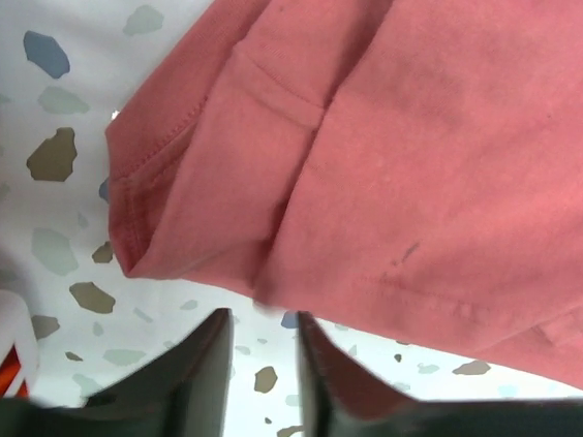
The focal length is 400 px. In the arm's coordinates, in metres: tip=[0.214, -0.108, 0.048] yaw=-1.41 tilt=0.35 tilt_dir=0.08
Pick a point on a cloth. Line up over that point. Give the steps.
Cloth: pixel (392, 173)
Spot straight below the gripper: (262, 271)
Error right in the picture ≈ 0.053 m
Error up in the picture ≈ 0.043 m
Picture right, in the arm's axes = (cos(yaw), sin(yaw)) = (cos(-1.41), sin(-1.41)) = (0.160, -0.987)
Picture up, in the arm's axes = (-sin(yaw), cos(yaw)) = (0.987, 0.160)
Move = error right × picture right + error up × picture up = 0.053 × (0.160, -0.987) + 0.043 × (0.987, 0.160) = (0.051, -0.045) m
Target = tip + move = (0.214, -0.108) + (0.051, -0.045) = (0.265, -0.153) m
Length of the move = √(0.051² + (-0.045)²) = 0.068 m
Lined up to begin with (within 0.02 m)? 0.068 ≥ 0.02, so no
